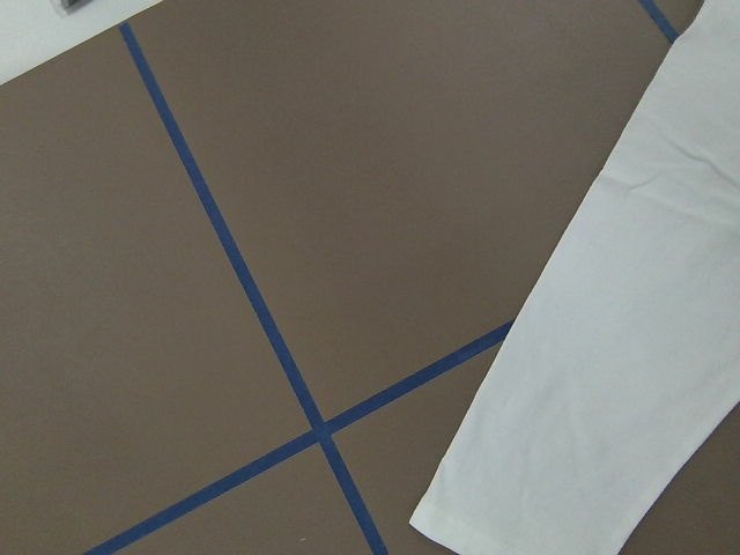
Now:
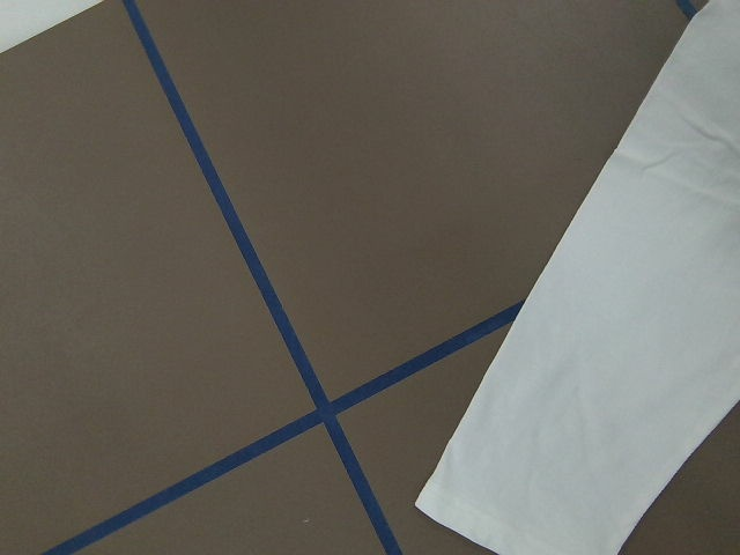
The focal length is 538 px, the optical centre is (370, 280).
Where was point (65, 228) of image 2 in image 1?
[66, 254]
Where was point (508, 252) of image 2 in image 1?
[497, 273]
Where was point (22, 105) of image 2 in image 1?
[25, 135]
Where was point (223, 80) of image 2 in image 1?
[219, 108]
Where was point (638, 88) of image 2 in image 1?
[623, 111]
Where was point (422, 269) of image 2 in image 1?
[414, 291]
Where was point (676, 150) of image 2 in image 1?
[661, 171]
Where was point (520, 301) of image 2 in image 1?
[511, 320]
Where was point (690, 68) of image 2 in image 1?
[673, 91]
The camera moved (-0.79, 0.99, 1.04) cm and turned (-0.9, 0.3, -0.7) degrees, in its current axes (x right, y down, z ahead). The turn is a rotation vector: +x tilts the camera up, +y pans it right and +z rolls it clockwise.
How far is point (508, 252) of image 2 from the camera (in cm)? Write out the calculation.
Match in image 1: (497, 273)
Lens distortion: small
With the camera's turn undone = (497, 273) rotated by (0.9, -0.3, 0.7) degrees = (494, 266)
Disparity in x = 494 - 508 = -14 px
Pixels from centre = 494 - 370 = 124 px
Depth = (focal length * move right - pixels from centre * move ahead) / disparity = (538 * (-0.79) - 124 * 1.04) / (-14) = (-425.02 - 128.96) / (-14) = -553.98 / (-14) = 39.6 cm
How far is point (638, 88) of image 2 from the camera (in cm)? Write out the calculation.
Match in image 1: (623, 111)
Lens distortion: small
With the camera's turn undone = (623, 111) rotated by (0.9, -0.3, 0.7) degrees = (623, 105)
Disparity in y = 105 - 88 = 17 px
Pixels from centre = 105 - 280 = -175 px
Depth = (focal length * move down - pixels from centre * move ahead) / disparity = (538 * 0.99 - (-175) * 1.04) / 17 = (532.62 - (-182)) / 17 = 714.62 / 17 = 42.0 cm
